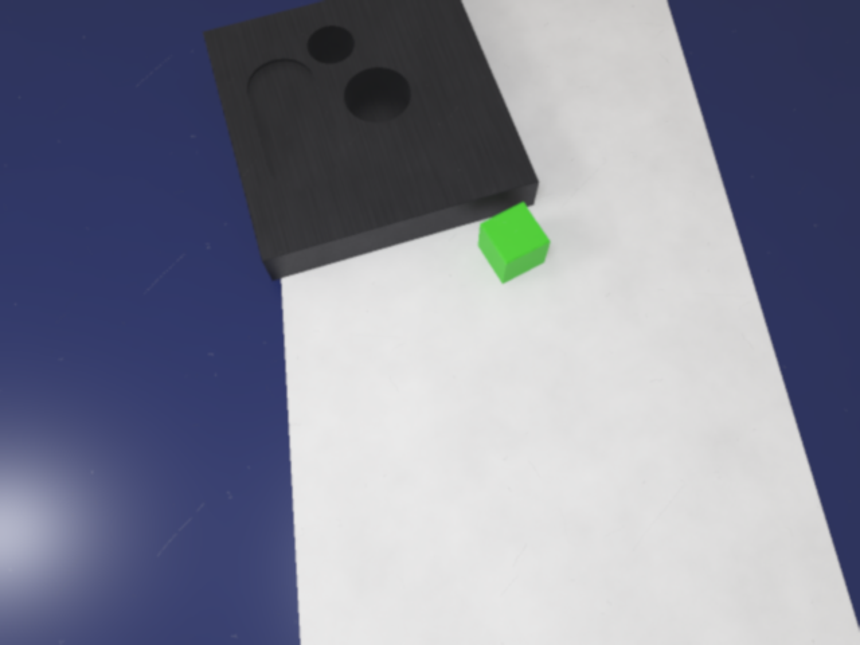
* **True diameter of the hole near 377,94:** 50 millimeters
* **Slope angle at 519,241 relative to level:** 0 degrees
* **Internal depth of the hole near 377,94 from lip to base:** 25 millimeters
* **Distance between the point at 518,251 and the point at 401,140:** 121 millimeters
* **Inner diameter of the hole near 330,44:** 36 millimeters
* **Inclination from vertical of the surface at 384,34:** 90 degrees
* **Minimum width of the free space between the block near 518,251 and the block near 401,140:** 12 millimeters
